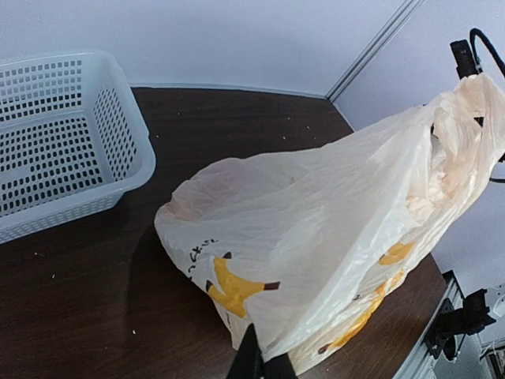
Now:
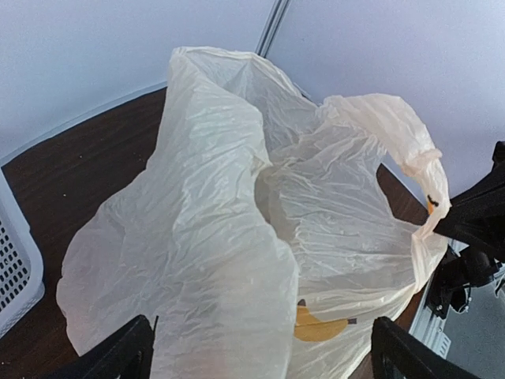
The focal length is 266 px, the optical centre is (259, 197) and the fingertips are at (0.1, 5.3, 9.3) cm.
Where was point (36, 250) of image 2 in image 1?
[152, 152]
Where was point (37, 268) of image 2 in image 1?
[149, 165]
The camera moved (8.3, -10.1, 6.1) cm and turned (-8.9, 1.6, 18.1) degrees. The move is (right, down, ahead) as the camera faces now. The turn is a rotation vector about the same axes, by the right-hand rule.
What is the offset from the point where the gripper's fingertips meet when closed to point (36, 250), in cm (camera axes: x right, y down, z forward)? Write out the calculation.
Same point in image 1: (152, 152)
Lens distortion: too large to triangulate
Estimated depth ≈ 19.6 cm
Right of the camera ≈ -22.1 cm
Down from the camera ≈ 5.3 cm
Offset = (right, down, depth) - fingertips = (-22.1, 5.3, 19.6) - (0.1, 5.3, 9.3) = (-22.2, 0.0, 10.3) cm
Between the fingers? no
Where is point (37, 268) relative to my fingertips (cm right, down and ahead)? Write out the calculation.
Same point in image 1: (149, 165)
Lens distortion: too large to triangulate
Estimated depth ≈ 18.9 cm
Right of the camera ≈ -21.5 cm
Down from the camera ≈ 6.8 cm
Offset = (right, down, depth) - fingertips = (-21.5, 6.8, 18.9) - (0.1, 5.3, 9.3) = (-21.6, 1.5, 9.6) cm
Between the fingers? no
